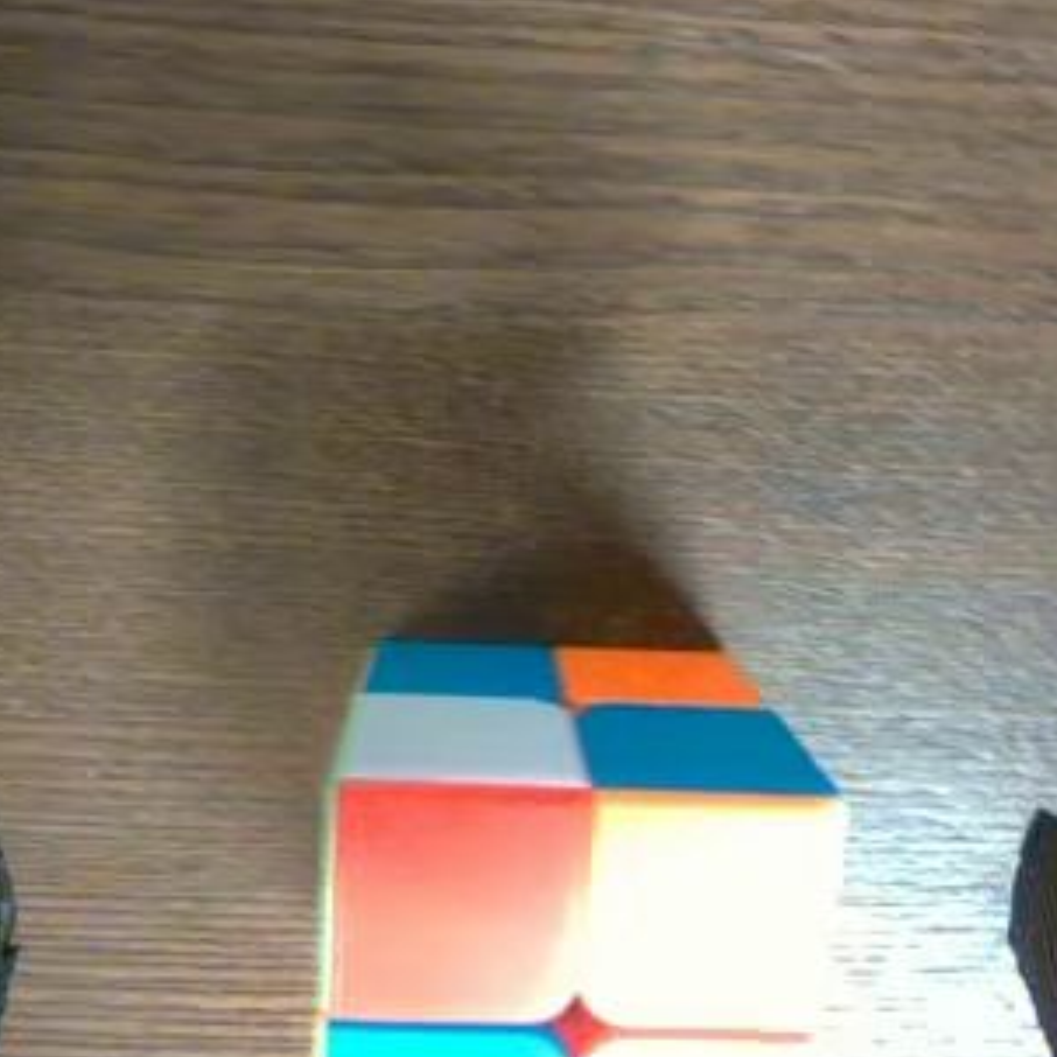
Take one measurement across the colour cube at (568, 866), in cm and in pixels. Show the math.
Physical span: about 4.9 cm
Endpoints: (329, 859), (836, 875)
Apparent span = sqrt((836 - 329)^2 + (875 - 859)^2) = 507 px
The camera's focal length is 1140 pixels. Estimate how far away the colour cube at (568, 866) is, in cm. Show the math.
Distance = focal length * physical span / apparent span = 1140 * 4.9 / 507 = 11.0 cm
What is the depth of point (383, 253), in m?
0.153
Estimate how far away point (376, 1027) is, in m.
0.109
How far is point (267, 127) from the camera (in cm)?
15.0
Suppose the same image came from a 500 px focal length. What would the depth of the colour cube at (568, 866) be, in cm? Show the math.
Distance = focal length * physical span / apparent span = 500 * 4.9 / 507 = 4.8 cm
